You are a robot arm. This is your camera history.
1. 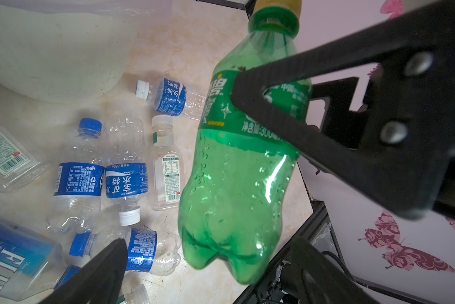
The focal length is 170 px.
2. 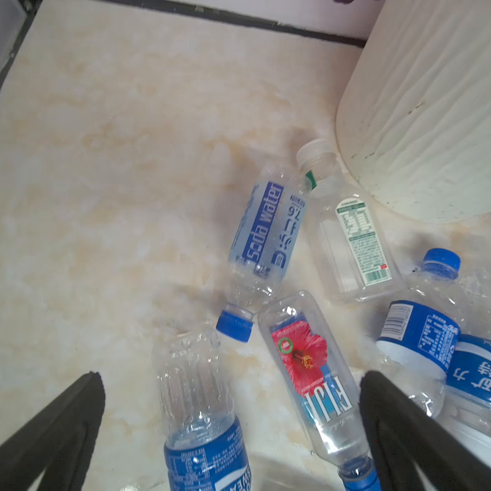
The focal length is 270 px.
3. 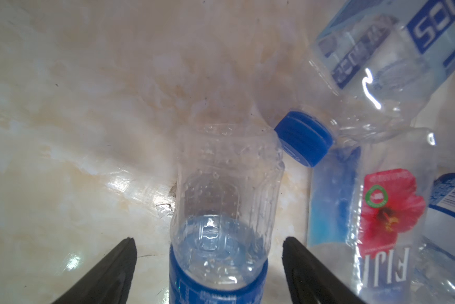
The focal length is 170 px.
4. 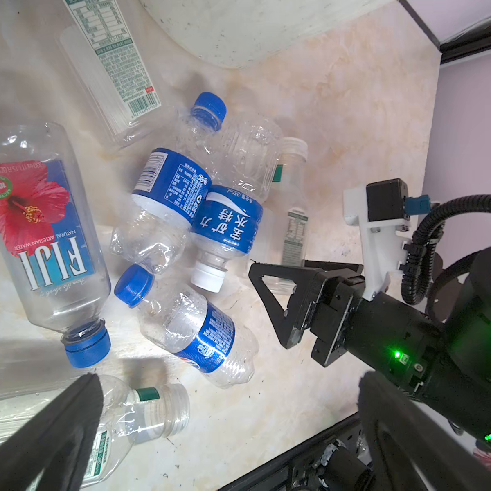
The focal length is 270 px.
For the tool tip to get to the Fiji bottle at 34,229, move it 0.12 m to the left, 0.01 m up and 0.09 m forward.
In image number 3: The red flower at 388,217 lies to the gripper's right.
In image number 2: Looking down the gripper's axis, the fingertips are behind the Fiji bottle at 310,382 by 0.09 m.
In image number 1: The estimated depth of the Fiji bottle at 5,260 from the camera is 0.19 m.
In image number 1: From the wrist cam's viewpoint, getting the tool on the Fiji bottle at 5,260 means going down.
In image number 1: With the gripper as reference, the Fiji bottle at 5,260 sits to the left.
